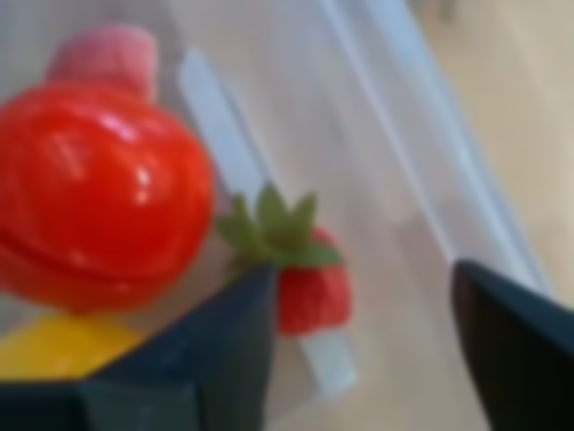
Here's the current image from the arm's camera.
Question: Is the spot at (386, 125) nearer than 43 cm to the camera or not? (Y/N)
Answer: Y.

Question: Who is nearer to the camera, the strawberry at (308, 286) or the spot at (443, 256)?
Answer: Closer: the strawberry at (308, 286)

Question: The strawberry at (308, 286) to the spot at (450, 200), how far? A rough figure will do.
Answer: Around 7 cm.

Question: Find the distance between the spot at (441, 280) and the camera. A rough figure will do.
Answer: Approximately 17 cm.

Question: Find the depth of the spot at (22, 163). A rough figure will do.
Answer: Around 10 cm.

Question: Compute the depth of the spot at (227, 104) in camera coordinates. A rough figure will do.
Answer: Somewhere near 17 cm.

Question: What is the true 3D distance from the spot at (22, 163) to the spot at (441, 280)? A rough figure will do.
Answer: Roughly 13 cm.

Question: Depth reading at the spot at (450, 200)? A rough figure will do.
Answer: Maybe 17 cm.

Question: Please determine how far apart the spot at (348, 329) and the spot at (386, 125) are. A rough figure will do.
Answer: Roughly 8 cm in a straight line.

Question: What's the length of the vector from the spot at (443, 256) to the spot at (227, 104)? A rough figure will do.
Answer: Approximately 9 cm.

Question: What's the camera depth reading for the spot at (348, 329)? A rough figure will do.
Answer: 16 cm.

